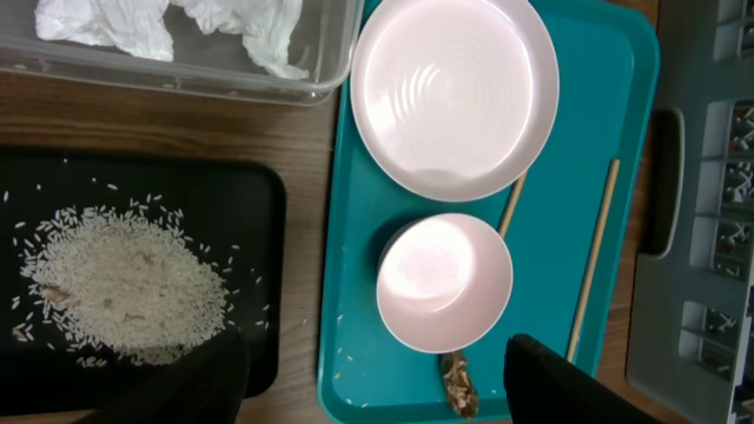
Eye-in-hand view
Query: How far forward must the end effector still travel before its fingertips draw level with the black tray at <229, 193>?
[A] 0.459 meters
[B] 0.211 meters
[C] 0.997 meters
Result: [B]
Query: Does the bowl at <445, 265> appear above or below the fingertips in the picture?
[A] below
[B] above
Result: [B]
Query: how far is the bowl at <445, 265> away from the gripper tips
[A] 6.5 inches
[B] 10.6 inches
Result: [B]
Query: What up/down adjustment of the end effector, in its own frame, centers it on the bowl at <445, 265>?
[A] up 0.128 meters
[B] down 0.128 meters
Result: [B]
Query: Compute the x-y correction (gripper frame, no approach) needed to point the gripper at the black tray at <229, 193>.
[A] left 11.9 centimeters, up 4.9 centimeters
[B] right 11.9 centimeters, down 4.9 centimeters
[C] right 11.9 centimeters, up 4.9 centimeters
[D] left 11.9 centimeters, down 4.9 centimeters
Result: [D]
